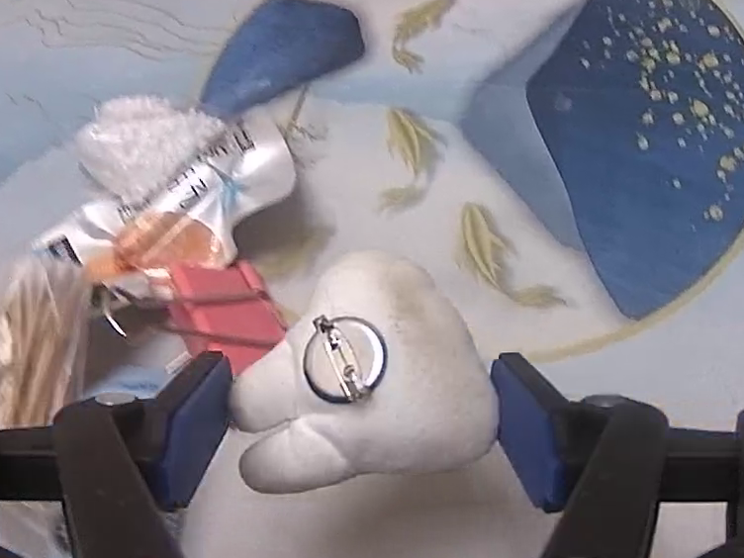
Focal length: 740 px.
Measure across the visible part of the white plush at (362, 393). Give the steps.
Physical span ~ 4.2 cm
Opposite edges: (342, 259), (374, 473)
Span in the image = sqrt((374 - 342)**2 + (473 - 259)**2) = 216 px
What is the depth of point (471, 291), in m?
0.246
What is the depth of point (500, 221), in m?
0.260
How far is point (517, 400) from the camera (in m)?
0.121
